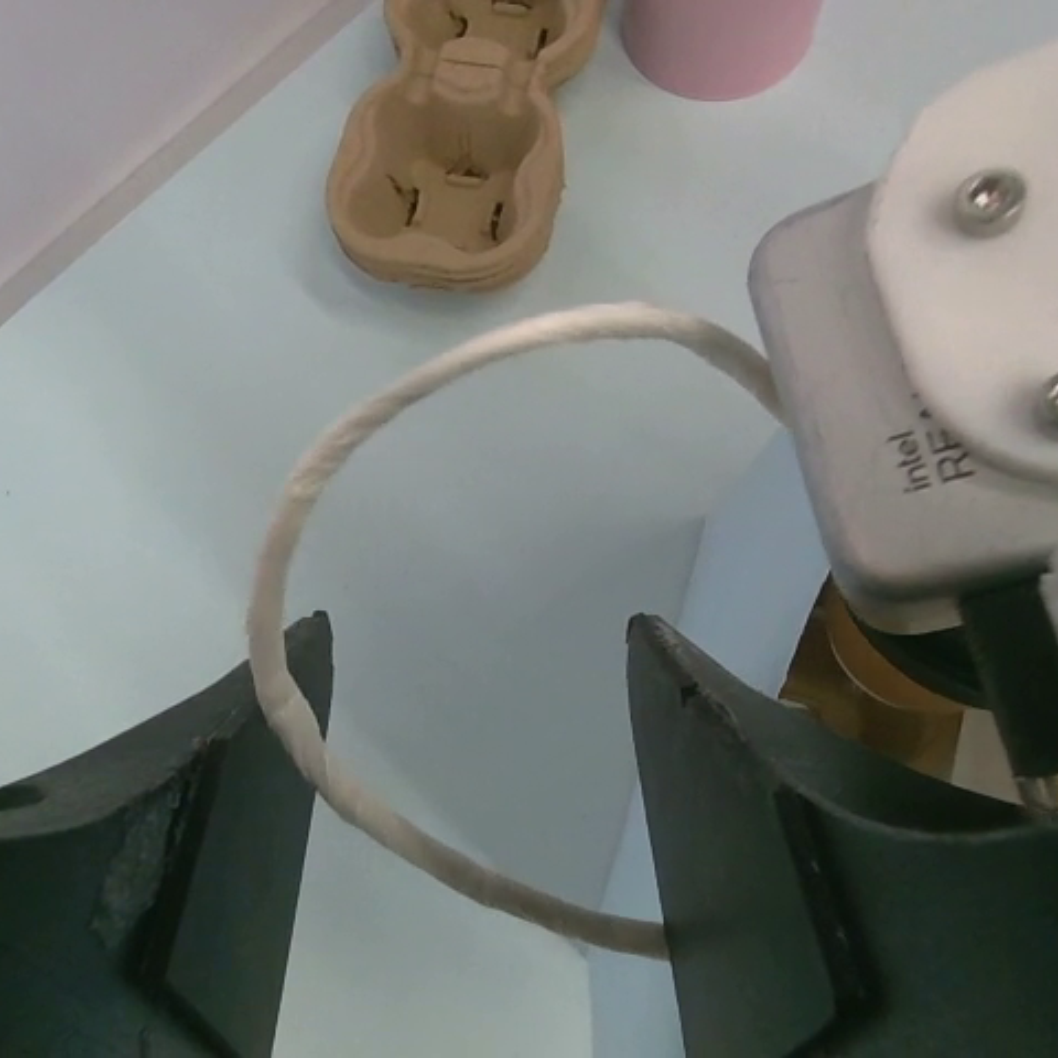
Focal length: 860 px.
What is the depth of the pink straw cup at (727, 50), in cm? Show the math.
Real span: about 9.5 cm
Edges: (627, 50), (807, 50)
Span in the image = 807 - 627 = 180 px
Depth = focal length * real span / span in the image = 860 * 9.5 / 180 = 45.4 cm
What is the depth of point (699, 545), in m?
0.41
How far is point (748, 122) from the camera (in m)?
0.46
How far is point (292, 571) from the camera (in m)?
0.43
